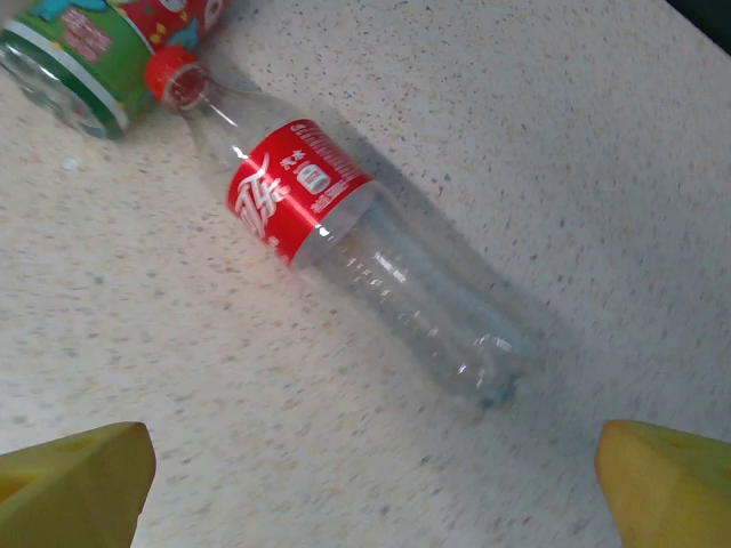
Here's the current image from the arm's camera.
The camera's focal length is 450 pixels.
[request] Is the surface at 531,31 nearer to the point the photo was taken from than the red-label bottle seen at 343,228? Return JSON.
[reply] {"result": false}
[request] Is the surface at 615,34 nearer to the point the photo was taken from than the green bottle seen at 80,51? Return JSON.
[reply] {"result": false}
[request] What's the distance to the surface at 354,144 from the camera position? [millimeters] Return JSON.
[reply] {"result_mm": 276}
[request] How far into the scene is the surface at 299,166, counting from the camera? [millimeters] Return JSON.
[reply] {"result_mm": 199}
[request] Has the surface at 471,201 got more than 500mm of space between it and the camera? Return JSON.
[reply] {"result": false}
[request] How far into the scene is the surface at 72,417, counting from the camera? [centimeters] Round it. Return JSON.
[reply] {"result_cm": 21}
